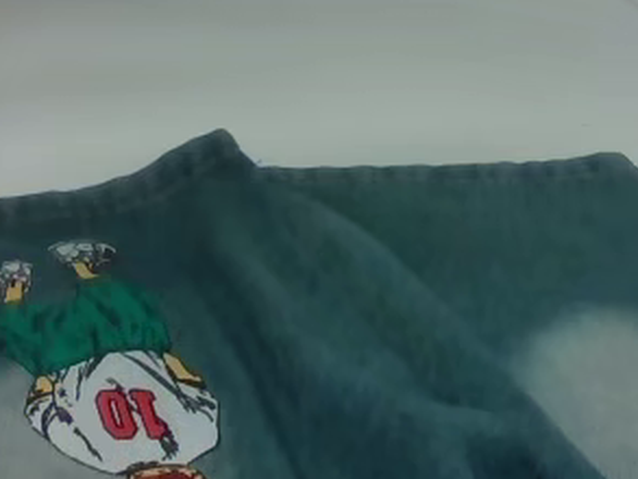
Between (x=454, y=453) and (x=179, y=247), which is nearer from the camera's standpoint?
(x=454, y=453)

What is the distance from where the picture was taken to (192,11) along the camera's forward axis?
759 mm

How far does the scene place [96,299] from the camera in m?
0.478

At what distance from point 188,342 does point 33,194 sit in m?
0.124

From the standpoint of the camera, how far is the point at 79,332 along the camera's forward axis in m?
0.459

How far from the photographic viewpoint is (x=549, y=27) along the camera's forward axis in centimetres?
77.2

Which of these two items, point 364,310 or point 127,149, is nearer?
point 364,310

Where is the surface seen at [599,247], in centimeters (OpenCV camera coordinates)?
(11.3, 0.3, 53.0)

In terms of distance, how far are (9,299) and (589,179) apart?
25.7 cm

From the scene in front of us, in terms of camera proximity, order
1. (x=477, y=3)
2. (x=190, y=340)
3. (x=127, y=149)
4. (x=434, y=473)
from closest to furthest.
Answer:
(x=434, y=473), (x=190, y=340), (x=127, y=149), (x=477, y=3)

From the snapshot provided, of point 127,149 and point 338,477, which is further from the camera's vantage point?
point 127,149

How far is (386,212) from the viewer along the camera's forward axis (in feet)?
1.800

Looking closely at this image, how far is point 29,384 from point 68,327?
1.35 inches

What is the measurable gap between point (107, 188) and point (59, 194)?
0.064 feet

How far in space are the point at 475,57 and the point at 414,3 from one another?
8.9 cm

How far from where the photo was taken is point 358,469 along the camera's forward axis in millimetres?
395

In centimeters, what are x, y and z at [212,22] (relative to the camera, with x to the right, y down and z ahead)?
(-6.0, -12.2, 74.2)

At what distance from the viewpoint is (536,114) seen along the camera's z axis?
2.147 feet

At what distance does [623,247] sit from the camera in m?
0.530

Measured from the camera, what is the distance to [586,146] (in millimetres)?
623

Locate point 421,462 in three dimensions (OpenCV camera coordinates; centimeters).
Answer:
(3.0, 6.5, 38.4)

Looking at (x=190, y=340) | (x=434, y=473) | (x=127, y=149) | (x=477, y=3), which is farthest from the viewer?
(x=477, y=3)

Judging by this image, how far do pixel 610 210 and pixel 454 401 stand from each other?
0.170 m
